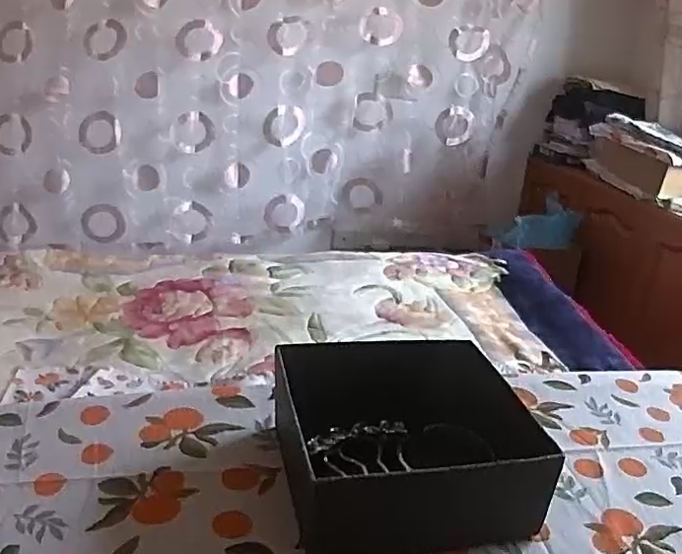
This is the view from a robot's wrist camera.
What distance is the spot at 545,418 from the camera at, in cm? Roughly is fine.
Approx. 41cm.
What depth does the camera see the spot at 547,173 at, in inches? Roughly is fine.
Approx. 88in.
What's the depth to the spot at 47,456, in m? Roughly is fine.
Approx. 0.34m.
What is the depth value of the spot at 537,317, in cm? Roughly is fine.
Approx. 131cm.
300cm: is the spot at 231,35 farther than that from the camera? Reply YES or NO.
NO.
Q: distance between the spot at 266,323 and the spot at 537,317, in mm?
Approx. 600mm.
